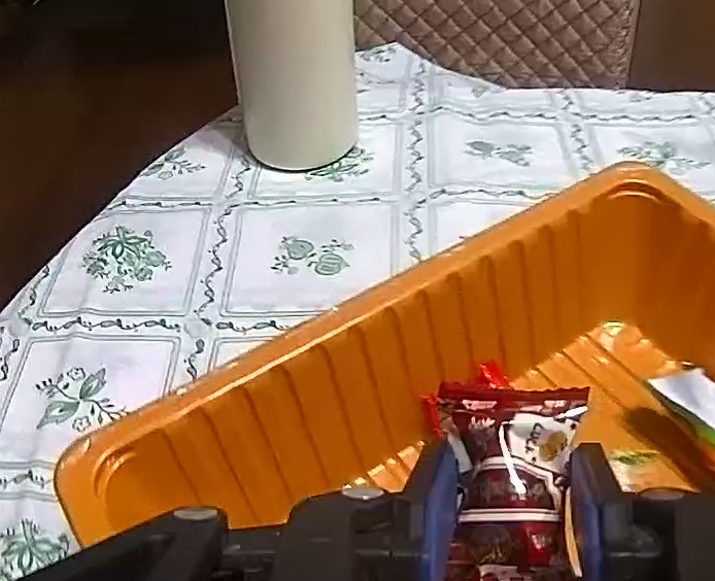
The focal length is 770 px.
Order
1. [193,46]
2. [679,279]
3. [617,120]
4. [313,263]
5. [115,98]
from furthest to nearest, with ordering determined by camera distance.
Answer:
[193,46], [115,98], [617,120], [313,263], [679,279]

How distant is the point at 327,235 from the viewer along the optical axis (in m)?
0.390

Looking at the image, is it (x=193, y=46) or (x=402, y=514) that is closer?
(x=402, y=514)

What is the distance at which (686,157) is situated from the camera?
0.426 meters

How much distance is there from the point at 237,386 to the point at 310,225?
0.536 ft

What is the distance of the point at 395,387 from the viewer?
0.284 metres

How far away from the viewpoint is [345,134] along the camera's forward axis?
1.438 feet

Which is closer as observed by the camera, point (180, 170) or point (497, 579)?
point (497, 579)

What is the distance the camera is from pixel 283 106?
41.3 cm

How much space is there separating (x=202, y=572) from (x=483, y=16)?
102.8 centimetres

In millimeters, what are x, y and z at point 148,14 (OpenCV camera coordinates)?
(-706, -871, 2323)

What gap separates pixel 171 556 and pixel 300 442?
0.184 metres

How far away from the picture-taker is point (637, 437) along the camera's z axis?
29.3 cm

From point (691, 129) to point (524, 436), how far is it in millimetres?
370

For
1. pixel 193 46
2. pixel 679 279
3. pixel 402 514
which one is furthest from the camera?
pixel 193 46

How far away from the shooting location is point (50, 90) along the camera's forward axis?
2.041 meters

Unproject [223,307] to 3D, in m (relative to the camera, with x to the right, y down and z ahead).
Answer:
(-0.064, 0.008, 0.362)

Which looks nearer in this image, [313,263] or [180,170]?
[313,263]

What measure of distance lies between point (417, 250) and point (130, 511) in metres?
0.198

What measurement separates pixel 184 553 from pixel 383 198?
333 mm

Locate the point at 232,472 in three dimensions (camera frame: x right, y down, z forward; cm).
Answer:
(-4.5, 6.2, 26.0)

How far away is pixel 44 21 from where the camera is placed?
7.863 feet

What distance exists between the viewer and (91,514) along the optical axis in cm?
21.7
